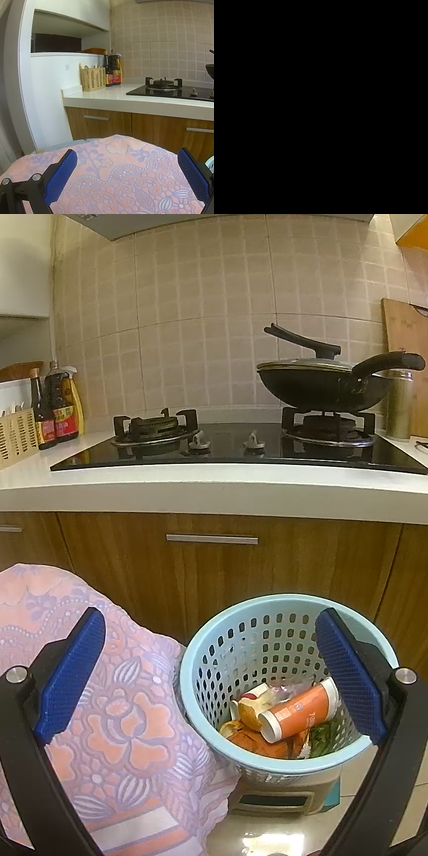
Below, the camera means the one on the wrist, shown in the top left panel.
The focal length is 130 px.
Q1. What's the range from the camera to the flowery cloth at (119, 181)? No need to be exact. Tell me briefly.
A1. I'd say 25 centimeters.

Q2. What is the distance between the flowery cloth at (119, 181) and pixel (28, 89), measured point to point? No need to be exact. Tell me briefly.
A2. 52 centimeters or so.

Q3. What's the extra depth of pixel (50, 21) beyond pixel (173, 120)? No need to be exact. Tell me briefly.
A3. Pixel (50, 21) is 20 centimeters farther back.

